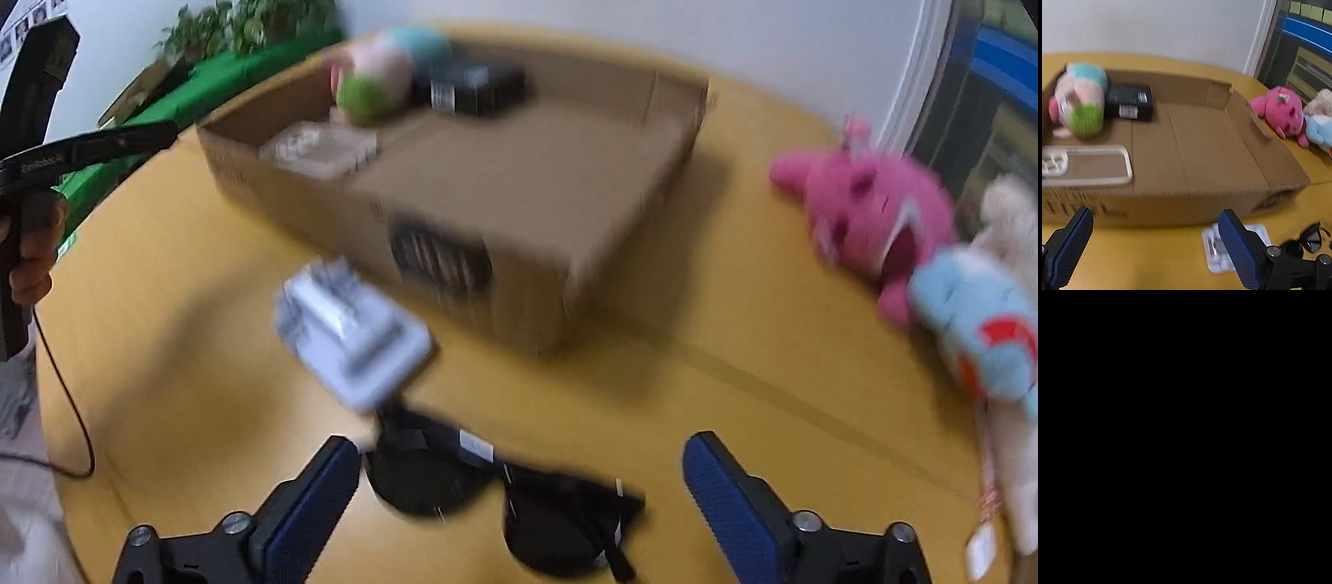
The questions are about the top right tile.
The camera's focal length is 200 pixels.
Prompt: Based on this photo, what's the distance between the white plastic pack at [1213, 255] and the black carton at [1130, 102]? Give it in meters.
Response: 0.303

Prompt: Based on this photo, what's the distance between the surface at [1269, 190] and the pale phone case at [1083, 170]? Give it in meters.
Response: 0.259

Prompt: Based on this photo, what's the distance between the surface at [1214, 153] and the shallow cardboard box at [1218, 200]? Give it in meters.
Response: 0.190

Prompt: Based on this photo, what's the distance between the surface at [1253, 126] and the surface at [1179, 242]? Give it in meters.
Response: 0.294

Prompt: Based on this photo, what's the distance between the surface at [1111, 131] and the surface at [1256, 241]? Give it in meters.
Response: 0.327

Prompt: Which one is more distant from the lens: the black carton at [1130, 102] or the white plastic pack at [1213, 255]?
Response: black carton

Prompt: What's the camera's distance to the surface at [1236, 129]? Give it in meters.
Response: 0.486

